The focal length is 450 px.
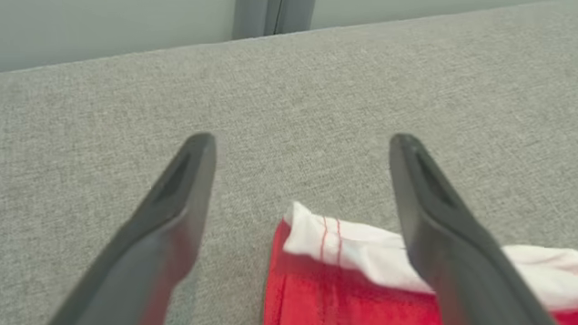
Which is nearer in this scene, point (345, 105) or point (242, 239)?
point (242, 239)

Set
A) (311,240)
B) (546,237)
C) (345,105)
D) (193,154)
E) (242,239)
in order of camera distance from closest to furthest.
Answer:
(193,154) < (311,240) < (242,239) < (546,237) < (345,105)

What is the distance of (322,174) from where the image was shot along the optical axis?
18.6cm

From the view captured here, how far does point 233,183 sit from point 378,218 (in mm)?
58

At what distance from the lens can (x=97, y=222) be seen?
0.156 meters

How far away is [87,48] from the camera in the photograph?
486 mm

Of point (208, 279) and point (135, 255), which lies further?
point (208, 279)

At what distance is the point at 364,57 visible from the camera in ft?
0.796

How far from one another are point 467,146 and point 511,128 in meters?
0.032

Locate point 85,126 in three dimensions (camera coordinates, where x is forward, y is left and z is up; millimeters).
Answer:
(180, 83, 15)

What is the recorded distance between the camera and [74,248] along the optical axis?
5.87 inches

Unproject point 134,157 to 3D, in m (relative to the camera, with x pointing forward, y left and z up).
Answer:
(0.175, 0.061, 0.002)

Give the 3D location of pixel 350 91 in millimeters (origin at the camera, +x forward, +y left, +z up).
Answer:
(222, -31, 36)

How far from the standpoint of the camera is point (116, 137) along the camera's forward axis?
180mm

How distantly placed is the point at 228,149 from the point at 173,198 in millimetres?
103

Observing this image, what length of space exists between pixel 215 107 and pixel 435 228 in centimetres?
13.8

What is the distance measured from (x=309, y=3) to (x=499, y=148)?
15.28 inches

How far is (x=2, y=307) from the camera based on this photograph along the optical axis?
0.135m

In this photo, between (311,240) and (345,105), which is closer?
(311,240)

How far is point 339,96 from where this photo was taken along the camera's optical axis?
219mm

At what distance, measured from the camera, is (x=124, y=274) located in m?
0.070

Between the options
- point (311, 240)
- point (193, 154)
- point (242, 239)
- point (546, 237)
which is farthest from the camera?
point (546, 237)
